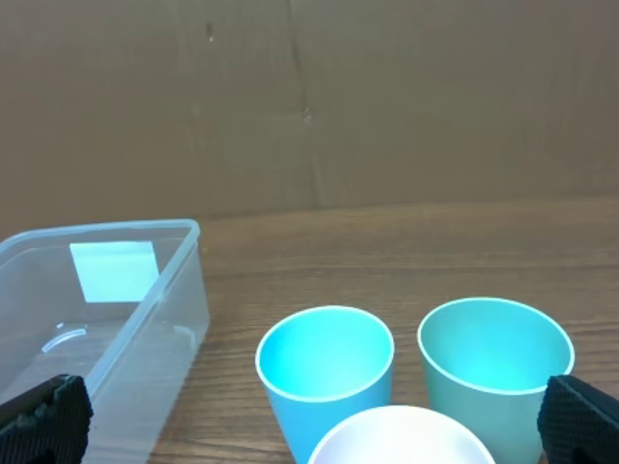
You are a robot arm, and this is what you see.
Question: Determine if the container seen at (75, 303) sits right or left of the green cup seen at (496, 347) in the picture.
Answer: left

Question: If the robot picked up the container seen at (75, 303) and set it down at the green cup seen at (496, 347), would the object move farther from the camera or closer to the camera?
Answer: closer

